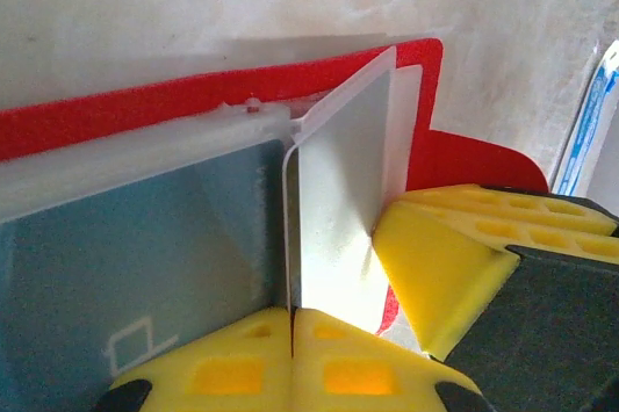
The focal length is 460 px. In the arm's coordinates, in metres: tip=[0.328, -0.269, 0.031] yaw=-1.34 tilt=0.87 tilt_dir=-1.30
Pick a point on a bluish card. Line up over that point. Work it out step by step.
Bluish card: pixel (99, 267)
Where the gripper would land: (240, 300)
Offset right in the image ≈ -0.035 m
Offset up in the image ≈ 0.035 m
Image right, in the arm's axes = (cos(yaw), sin(yaw)) = (cos(-1.34), sin(-1.34)) = (0.229, -0.973)
Image up, in the arm's axes = (-sin(yaw), cos(yaw)) = (0.973, 0.229)
Move = offset right * image right + offset up * image up = -0.035 * (0.229, -0.973) + 0.035 * (0.973, 0.229) = (0.026, 0.042) m
Target = tip + move = (0.328, -0.269) + (0.026, 0.042) = (0.354, -0.227) m
Length of the move = sqrt(0.026^2 + 0.042^2) = 0.049 m
Already lined up (within 0.02 m)? 0.049 >= 0.02, so no
